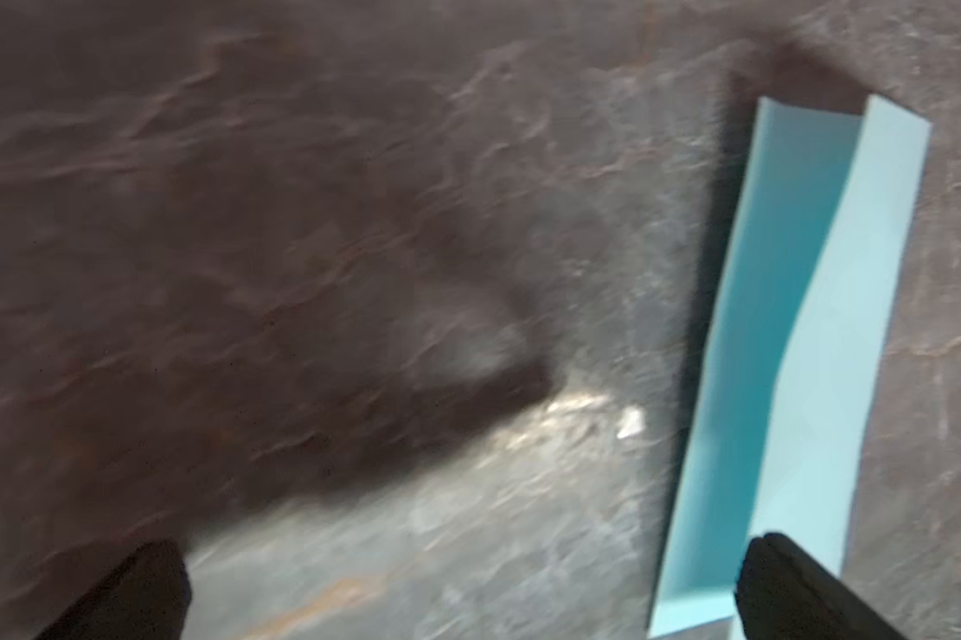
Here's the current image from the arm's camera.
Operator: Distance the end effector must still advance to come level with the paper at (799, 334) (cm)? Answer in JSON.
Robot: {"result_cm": 5.3}
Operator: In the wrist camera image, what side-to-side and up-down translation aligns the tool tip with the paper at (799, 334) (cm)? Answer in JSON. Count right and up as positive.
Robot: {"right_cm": 8.1, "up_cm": 0.5}
